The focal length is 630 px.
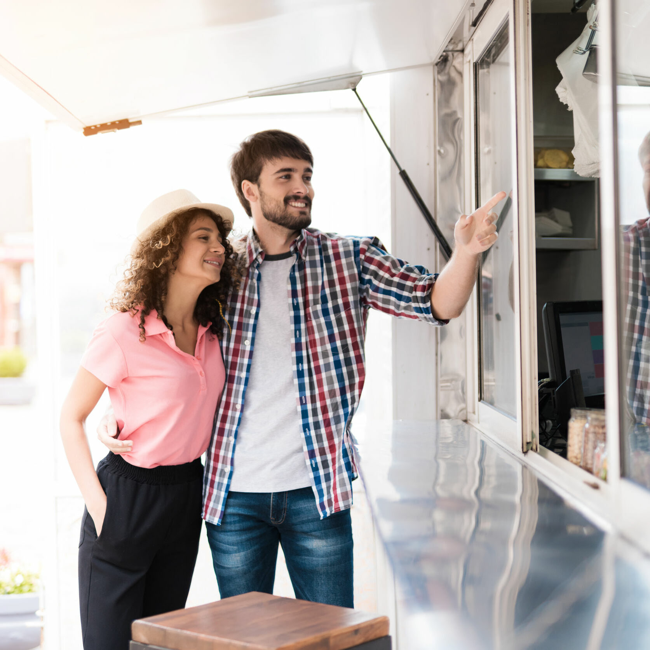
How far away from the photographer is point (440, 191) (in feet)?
7.98

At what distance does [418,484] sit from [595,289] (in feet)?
4.79

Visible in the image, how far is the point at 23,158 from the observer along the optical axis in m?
3.02

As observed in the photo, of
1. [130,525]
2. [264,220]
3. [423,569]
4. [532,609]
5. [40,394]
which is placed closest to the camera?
[532,609]

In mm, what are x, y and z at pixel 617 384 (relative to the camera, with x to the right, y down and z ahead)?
(542, 111, 1169)

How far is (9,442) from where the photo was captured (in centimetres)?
309

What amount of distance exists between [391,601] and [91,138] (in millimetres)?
2363

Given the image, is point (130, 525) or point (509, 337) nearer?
point (130, 525)

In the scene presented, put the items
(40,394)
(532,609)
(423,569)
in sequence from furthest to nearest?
(40,394) > (423,569) > (532,609)

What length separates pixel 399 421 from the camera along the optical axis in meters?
2.51

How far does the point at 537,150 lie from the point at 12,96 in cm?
234

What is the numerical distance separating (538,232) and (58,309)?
7.09 ft

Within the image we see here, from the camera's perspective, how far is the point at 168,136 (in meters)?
2.93

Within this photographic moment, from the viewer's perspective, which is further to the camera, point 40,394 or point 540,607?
point 40,394

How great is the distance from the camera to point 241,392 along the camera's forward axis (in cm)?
180

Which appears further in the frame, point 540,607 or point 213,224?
point 213,224

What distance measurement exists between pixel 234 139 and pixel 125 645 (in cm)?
215

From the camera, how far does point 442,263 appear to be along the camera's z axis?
2465 mm

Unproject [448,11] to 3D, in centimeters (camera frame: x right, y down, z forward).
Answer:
(37, -93, 187)

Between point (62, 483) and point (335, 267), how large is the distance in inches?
71.9

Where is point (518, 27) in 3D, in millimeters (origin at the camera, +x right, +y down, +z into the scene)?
(532, -821, 1736)

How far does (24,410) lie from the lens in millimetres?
3514

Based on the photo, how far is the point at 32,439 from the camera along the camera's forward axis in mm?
3061
